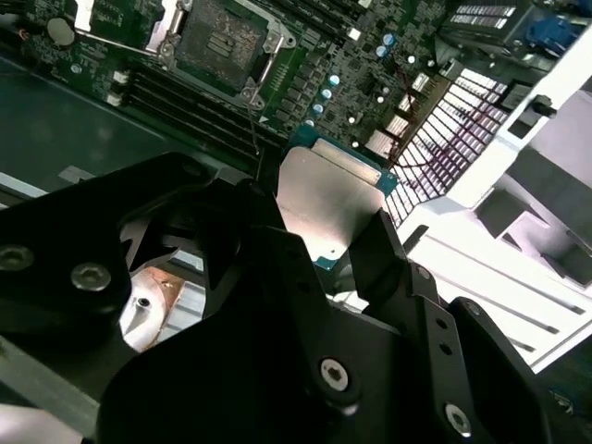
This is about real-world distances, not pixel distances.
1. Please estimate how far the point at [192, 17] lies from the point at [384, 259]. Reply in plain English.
They're about 24.8 centimeters apart.
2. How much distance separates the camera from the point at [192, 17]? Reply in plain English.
I'd say 27.7 centimeters.
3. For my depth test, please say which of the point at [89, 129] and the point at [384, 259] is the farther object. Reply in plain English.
The point at [89, 129], by depth.
